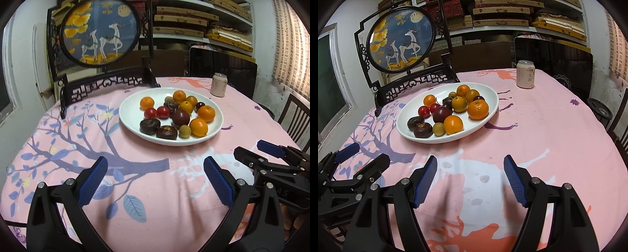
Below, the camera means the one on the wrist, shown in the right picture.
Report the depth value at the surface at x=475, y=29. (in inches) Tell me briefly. Estimated at 33.1 in.
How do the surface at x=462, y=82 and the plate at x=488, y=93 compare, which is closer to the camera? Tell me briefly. Pretty sure it's the plate at x=488, y=93.
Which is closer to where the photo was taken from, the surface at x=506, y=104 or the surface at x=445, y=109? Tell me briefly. That's the surface at x=445, y=109.
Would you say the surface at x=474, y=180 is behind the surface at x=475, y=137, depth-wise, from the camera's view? No
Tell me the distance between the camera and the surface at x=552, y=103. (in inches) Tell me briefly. It's about 10.7 in away.
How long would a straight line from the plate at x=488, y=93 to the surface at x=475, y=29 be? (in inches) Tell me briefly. Roughly 38.3 in.
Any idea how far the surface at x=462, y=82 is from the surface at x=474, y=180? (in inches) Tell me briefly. That's roughly 16.3 in.
